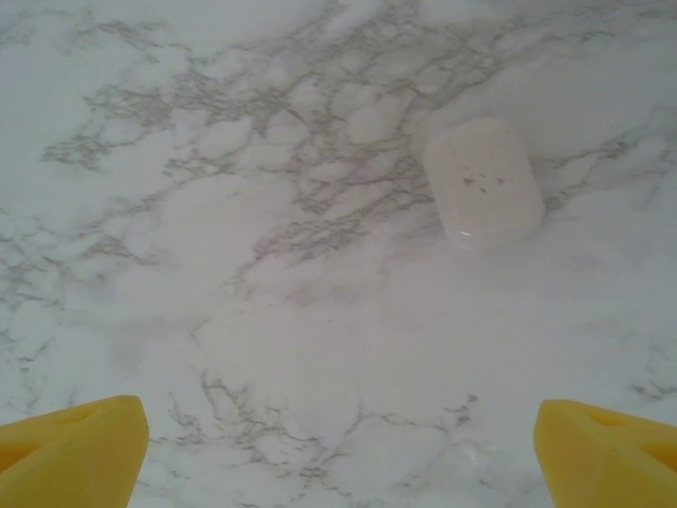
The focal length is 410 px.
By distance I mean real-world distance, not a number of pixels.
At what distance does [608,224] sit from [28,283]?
1.188ft

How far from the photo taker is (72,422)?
76 millimetres

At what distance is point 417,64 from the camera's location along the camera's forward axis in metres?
0.22

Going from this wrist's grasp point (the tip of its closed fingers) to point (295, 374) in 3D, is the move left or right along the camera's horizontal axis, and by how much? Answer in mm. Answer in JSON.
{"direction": "left", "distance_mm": 25}

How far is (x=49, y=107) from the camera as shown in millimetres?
314

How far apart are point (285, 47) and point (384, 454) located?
237 mm

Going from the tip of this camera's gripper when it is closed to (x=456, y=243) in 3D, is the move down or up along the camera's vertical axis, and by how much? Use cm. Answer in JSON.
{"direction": "up", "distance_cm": 4.0}

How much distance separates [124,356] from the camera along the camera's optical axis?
0.841 ft

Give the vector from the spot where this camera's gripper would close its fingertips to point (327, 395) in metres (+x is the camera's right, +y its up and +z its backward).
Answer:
(-0.008, -0.037, -0.118)

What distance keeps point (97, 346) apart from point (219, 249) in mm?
106

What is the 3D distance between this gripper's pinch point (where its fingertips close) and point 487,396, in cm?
12.0

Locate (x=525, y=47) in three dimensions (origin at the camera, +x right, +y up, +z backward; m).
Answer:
(0.093, 0.104, -0.207)

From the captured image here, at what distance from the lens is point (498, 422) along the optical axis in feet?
0.61

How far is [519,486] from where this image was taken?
17.9 cm

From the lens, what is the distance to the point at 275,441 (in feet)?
0.71

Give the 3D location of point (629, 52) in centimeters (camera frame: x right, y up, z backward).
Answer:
(13.5, 9.4, -19.1)

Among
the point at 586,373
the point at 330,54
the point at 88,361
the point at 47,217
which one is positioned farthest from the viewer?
the point at 47,217

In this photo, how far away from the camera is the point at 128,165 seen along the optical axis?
10.98 inches

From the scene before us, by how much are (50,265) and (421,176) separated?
0.859 ft

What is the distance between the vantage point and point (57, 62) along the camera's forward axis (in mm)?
319

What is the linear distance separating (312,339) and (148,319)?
0.11 meters

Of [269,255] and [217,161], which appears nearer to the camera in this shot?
[269,255]

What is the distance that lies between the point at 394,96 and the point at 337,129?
0.116ft

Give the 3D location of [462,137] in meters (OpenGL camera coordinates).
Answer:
(0.058, 0.055, -0.195)

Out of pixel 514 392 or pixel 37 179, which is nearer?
pixel 514 392

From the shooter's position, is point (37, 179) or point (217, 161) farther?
point (37, 179)

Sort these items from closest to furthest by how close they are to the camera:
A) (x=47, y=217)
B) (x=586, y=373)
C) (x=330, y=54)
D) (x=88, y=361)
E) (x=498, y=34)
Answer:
(x=586, y=373), (x=498, y=34), (x=330, y=54), (x=88, y=361), (x=47, y=217)
